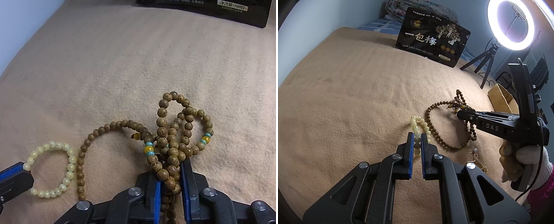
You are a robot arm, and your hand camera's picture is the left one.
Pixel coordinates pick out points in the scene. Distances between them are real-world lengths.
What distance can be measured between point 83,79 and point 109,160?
0.365ft

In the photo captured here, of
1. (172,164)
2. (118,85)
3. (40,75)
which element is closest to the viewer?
(172,164)

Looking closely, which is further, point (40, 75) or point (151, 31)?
point (40, 75)

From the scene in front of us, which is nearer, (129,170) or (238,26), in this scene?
(129,170)

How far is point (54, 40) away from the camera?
0.294 m

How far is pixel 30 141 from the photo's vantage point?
18.1 cm

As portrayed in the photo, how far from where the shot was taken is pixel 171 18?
0.734 feet

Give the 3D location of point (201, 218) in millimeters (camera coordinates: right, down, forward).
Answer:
(27, 48, 60)

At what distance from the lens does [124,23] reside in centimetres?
24.6

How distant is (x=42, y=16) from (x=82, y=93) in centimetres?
38.5

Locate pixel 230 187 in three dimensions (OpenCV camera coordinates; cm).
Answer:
(6.8, 5.8, 10.2)

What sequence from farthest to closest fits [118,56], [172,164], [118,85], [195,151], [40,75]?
[40,75] > [118,56] > [118,85] > [195,151] > [172,164]

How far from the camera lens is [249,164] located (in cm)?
10.5

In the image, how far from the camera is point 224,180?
106 millimetres

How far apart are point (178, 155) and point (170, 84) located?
0.268 feet

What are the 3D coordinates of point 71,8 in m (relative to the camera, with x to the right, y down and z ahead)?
(-0.194, -0.278, 0.367)

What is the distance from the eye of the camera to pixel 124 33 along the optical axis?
0.754 feet

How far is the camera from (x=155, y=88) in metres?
0.165

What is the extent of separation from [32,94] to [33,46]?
18.4cm

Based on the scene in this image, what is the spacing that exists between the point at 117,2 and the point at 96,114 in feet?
0.891

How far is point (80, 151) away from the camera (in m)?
0.153

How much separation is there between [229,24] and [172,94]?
0.534ft

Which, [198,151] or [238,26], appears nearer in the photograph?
[198,151]
